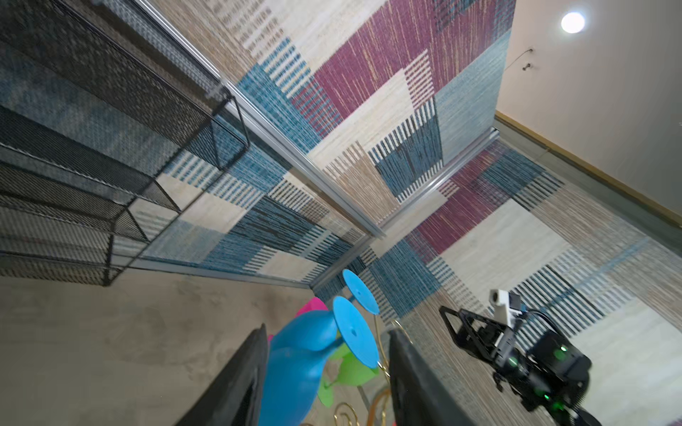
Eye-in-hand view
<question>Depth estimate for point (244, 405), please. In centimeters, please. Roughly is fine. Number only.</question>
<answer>6</answer>
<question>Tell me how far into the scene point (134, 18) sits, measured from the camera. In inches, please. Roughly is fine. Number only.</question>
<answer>10</answer>
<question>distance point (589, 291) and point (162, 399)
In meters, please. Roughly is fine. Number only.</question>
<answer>1.03</answer>
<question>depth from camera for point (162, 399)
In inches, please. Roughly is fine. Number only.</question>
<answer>15</answer>
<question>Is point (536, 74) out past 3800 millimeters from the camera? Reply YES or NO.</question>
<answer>NO.</answer>
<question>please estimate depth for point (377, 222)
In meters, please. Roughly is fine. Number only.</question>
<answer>1.00</answer>
